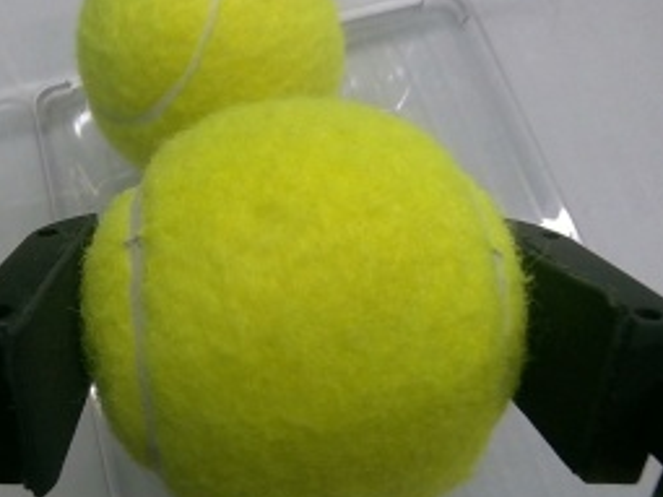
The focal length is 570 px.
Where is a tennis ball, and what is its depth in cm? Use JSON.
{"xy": [188, 53], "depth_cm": 10.7}
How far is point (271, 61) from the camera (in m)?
0.11
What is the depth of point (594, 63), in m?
0.19
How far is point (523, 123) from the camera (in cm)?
17.9
